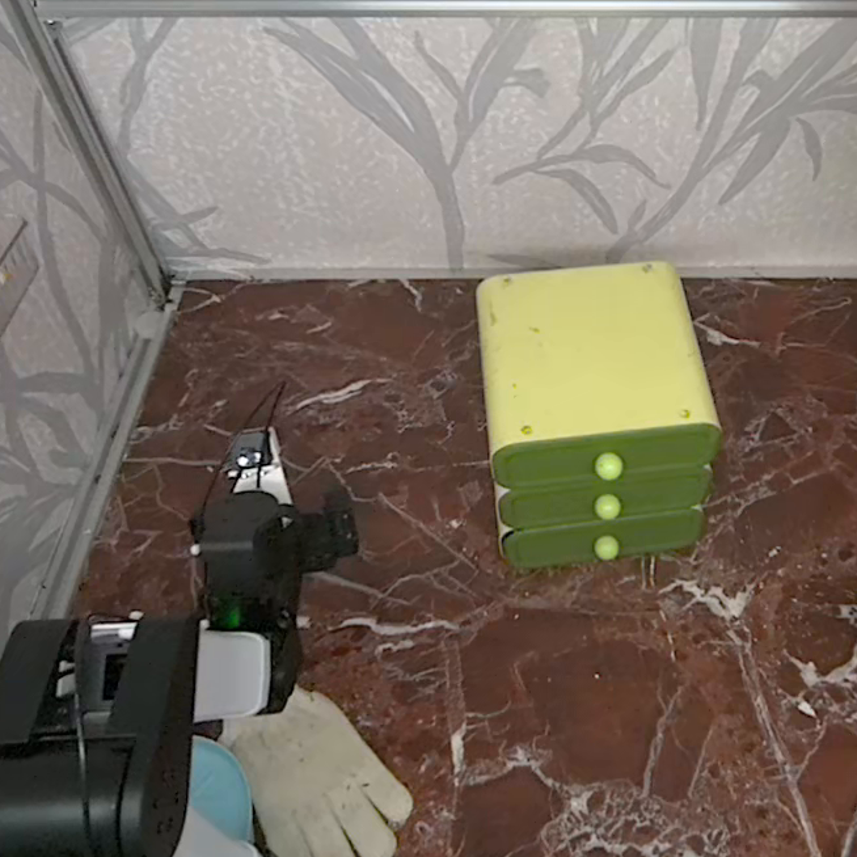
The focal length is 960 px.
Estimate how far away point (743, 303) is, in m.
1.21
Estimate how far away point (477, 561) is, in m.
0.98
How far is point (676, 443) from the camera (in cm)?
82.7
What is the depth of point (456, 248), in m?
1.25
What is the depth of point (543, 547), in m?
0.94
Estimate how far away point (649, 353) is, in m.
0.86
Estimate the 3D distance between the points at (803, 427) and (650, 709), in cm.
37.1
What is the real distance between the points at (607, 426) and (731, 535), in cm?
26.2
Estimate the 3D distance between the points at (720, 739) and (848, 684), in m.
0.14
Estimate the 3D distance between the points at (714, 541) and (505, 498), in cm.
25.0
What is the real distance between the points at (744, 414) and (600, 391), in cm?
31.3
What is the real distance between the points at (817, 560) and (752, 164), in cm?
47.1
